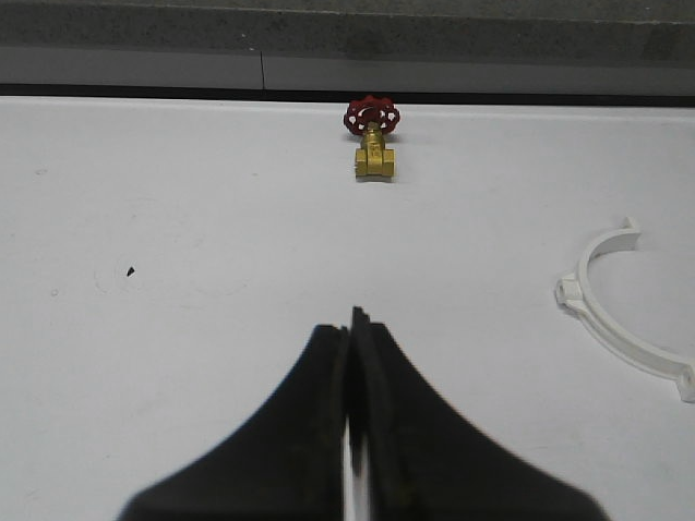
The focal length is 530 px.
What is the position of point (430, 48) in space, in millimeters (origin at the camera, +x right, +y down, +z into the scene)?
(80, -204, 508)

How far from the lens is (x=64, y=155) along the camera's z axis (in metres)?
0.480

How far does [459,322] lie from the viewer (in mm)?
383

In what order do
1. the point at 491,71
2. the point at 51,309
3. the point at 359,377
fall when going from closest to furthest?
the point at 359,377
the point at 51,309
the point at 491,71

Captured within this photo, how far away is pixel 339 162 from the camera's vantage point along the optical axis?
49.2cm

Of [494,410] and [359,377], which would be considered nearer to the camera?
[359,377]

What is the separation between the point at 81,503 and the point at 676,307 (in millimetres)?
410

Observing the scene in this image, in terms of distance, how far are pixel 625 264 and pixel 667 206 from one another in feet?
0.294

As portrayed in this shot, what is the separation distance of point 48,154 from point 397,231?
0.320 m

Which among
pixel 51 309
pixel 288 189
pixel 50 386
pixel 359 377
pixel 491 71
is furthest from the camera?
pixel 491 71

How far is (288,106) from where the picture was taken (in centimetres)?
54.7

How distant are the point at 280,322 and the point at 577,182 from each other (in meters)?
0.300

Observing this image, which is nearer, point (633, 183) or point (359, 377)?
point (359, 377)

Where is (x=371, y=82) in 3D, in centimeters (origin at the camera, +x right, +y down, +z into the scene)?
(2.5, -18.4, 54.6)

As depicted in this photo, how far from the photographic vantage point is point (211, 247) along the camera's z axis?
1.371 ft

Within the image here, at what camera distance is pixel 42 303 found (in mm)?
378

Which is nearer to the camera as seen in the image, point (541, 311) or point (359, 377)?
point (359, 377)

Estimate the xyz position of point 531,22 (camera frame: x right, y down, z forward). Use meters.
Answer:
(0.168, -0.218, 0.483)

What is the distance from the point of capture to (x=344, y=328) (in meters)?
0.130

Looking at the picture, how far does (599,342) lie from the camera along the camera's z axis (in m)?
0.376

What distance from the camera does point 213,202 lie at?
45.1 cm

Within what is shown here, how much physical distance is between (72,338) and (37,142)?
0.229 meters

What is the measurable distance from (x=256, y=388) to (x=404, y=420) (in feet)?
0.916
